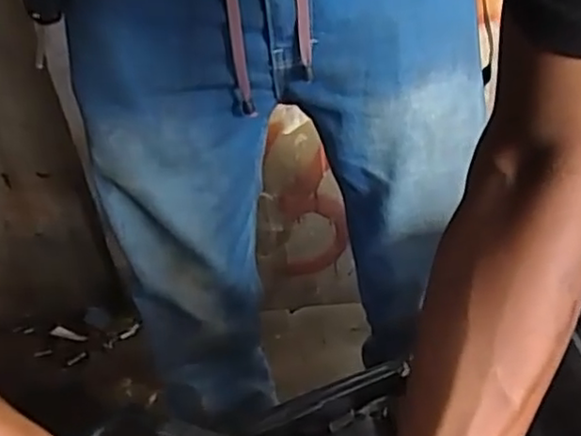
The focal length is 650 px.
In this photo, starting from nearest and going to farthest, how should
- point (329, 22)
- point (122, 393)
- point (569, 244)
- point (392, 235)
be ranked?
point (569, 244) < point (329, 22) < point (392, 235) < point (122, 393)

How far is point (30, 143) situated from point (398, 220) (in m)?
0.810

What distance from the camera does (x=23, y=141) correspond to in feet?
3.988

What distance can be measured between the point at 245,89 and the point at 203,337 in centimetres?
25.3

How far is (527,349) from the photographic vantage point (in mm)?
292

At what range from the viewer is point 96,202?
126.9 centimetres

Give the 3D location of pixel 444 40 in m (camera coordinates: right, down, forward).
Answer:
(0.138, -0.157, 0.580)

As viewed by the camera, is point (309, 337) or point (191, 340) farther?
point (309, 337)

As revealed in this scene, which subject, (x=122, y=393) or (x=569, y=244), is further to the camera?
(x=122, y=393)

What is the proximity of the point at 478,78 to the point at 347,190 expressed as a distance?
0.172 metres

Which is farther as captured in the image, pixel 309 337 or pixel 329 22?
pixel 309 337

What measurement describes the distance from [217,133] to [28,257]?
91.1 cm

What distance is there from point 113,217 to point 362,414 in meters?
0.323

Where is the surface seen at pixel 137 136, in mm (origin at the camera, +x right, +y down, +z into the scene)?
(-129, -69, 598)

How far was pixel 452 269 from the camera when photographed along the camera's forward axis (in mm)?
327

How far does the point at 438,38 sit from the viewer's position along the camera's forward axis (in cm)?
57.7

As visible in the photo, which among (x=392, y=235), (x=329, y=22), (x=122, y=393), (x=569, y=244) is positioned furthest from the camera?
(x=122, y=393)

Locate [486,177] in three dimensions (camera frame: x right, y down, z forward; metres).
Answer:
(0.101, -0.021, 0.328)

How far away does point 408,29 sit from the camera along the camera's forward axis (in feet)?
1.839

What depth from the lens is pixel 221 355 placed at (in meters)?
0.683

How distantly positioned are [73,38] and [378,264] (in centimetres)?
35.1

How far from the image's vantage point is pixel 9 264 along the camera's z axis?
1372mm

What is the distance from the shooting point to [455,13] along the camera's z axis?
0.583 meters
